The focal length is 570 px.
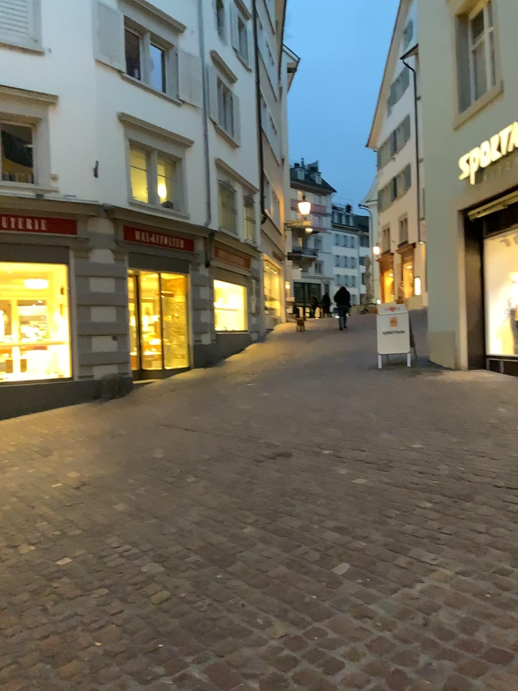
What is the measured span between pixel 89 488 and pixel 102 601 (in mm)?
2078

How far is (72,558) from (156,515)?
666mm

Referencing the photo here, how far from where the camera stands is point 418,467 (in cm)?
407

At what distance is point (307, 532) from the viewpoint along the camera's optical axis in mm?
3207

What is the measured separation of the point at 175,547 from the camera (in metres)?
3.24

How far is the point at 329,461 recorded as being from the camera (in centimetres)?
447

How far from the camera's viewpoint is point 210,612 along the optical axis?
249 centimetres

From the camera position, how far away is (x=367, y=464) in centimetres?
427

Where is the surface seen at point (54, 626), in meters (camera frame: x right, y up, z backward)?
(-0.92, -1.30, -2.58)

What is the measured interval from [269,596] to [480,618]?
0.88m

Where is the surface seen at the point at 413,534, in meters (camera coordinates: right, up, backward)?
(0.81, -1.02, -2.98)

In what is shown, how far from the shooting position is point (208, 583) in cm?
277

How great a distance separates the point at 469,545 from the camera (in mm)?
2781

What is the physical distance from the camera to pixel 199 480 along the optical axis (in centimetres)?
449

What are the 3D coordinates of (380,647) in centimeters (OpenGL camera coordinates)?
(44, -112, -208)
